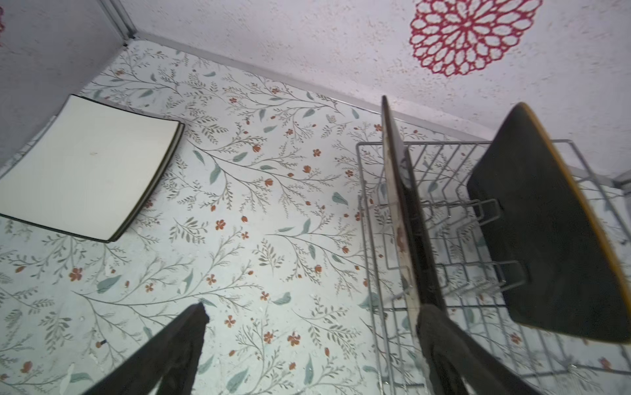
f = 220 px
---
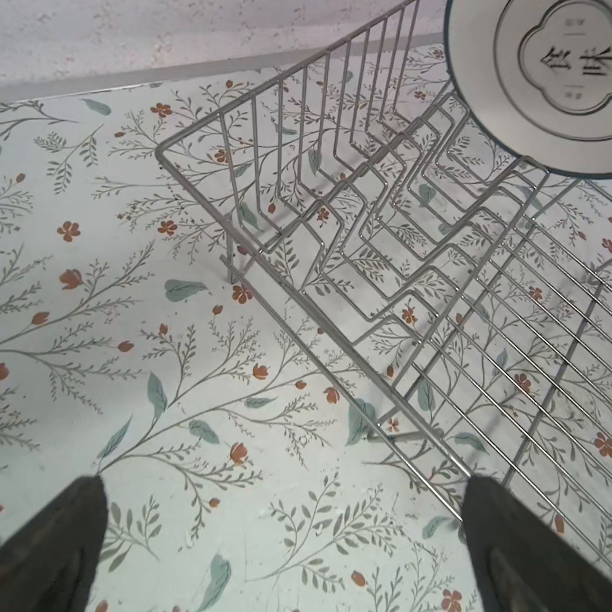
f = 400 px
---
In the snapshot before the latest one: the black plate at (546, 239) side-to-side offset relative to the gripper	23.9 centimeters right
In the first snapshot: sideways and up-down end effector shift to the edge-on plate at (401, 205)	6.4 centimeters right, then 1.0 centimeters up
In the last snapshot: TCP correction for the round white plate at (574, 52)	19.3 centimeters right, then 9.0 centimeters up
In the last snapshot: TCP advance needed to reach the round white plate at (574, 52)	22.9 centimeters
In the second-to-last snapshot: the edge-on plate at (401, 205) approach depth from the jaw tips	7.3 centimeters
